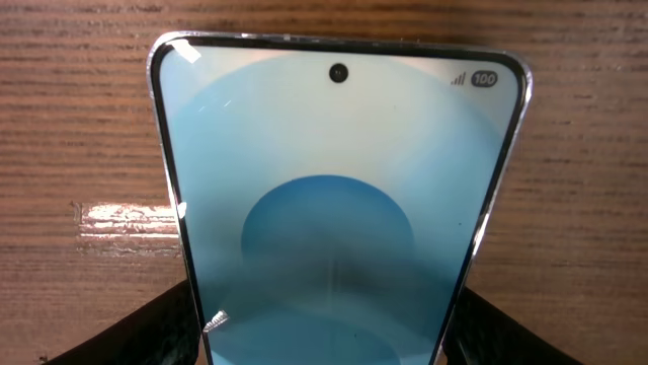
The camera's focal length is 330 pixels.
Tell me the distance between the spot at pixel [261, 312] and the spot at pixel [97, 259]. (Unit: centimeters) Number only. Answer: 4.9
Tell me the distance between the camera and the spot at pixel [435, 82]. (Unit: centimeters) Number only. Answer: 6.1
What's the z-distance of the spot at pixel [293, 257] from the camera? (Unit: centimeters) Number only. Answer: 8.1
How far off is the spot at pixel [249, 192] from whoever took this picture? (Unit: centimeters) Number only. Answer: 7.3
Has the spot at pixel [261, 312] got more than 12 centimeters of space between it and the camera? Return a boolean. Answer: False
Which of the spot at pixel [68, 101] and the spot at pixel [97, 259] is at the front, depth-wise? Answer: spot at pixel [68, 101]
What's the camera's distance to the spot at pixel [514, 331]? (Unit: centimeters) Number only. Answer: 6.6
